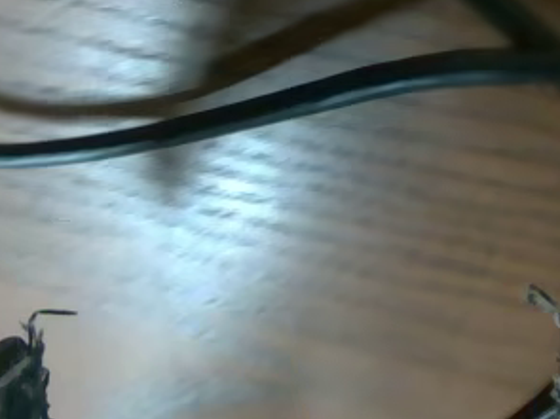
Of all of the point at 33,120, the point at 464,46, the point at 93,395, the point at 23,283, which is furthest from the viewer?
the point at 93,395

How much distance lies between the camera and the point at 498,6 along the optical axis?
88 mm

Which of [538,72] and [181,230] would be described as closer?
[538,72]

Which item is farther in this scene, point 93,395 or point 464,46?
point 93,395

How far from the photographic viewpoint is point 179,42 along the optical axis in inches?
3.94

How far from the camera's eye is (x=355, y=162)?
108 millimetres

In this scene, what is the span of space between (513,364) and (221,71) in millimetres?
86

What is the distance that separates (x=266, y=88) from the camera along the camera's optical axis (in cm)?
10.2

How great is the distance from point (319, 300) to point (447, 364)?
3.2 centimetres

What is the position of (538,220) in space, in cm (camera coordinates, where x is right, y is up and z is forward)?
(4.6, -0.2, 10.9)

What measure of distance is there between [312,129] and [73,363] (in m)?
0.093

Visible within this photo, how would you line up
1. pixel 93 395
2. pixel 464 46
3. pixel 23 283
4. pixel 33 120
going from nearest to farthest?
pixel 464 46
pixel 33 120
pixel 23 283
pixel 93 395

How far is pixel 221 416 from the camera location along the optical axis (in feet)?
0.526

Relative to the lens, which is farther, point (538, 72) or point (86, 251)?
point (86, 251)

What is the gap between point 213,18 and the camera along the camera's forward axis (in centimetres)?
9.6

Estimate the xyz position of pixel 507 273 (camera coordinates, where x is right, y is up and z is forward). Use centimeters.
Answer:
(4.3, -1.2, 11.7)

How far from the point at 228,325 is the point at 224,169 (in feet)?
0.137

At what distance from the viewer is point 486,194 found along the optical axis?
10.7cm

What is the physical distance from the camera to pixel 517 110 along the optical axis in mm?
97

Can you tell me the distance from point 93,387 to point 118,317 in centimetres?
3.0

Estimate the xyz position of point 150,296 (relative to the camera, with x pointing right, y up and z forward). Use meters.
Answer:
(-0.028, -0.019, 0.138)

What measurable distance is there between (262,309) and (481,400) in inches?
2.10

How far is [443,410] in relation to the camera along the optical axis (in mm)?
144
